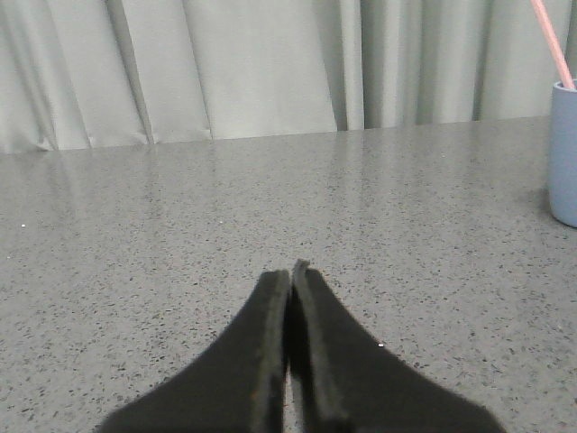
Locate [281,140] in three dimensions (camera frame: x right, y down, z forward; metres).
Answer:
(-0.011, -0.084, 0.659)

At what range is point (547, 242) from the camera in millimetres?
327

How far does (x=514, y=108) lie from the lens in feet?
2.353

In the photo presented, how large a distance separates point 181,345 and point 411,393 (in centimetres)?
20.3

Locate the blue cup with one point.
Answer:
(564, 154)

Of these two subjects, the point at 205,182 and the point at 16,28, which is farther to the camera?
the point at 16,28

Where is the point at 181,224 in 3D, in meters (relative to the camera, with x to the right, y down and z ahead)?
(-0.096, 0.025, 0.395)

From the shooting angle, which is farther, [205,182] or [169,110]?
[169,110]

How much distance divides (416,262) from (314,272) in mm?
214

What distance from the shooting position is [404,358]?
0.739ft

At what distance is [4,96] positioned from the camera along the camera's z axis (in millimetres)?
646

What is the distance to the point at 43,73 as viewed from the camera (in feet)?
2.091

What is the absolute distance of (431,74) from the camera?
705 millimetres

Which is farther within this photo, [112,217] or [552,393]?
[112,217]

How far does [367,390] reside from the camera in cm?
6.5

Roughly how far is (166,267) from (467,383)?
0.212 meters

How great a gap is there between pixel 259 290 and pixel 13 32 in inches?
27.00

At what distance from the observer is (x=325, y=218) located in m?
0.389
